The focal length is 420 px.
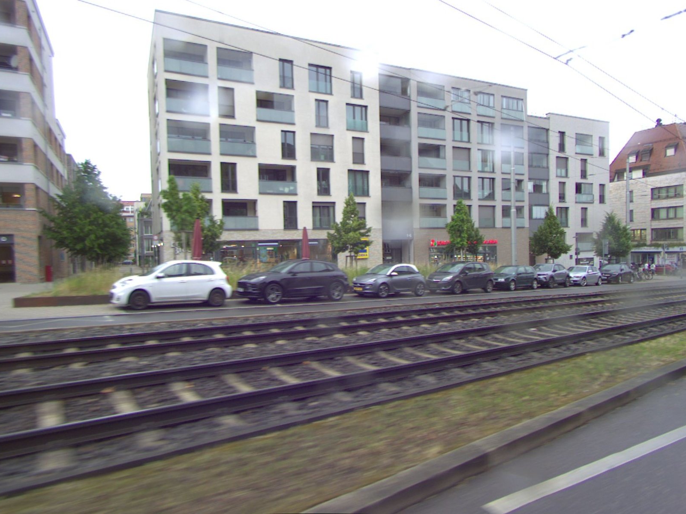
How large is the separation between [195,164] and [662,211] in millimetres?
72595

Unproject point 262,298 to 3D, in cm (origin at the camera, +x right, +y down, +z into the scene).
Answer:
(-291, 144, 1503)

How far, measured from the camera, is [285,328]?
31.4 feet

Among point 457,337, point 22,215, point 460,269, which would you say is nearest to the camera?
point 457,337

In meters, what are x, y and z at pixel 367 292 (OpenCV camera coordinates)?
(1.05, 1.51, 18.67)

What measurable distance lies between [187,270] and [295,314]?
4.85m

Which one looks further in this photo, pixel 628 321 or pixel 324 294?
pixel 324 294

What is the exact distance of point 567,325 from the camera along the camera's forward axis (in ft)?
34.9

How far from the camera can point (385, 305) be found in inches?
515

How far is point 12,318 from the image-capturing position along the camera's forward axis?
1019 cm

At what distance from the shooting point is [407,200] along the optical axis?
42055 mm

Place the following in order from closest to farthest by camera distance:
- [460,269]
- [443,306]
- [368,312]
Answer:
[368,312]
[443,306]
[460,269]

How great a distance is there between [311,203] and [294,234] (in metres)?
3.32

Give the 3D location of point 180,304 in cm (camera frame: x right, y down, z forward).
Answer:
(-536, 150, 1364)

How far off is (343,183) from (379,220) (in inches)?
193

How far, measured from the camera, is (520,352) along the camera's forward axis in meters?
6.98

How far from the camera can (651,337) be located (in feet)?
26.9

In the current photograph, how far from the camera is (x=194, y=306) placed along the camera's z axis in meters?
13.5

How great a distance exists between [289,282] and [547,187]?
4462 centimetres

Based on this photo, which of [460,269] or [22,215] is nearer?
[460,269]

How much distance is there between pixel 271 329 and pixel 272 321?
1.06 feet

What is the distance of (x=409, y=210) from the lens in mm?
42003

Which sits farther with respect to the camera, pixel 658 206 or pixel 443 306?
pixel 658 206
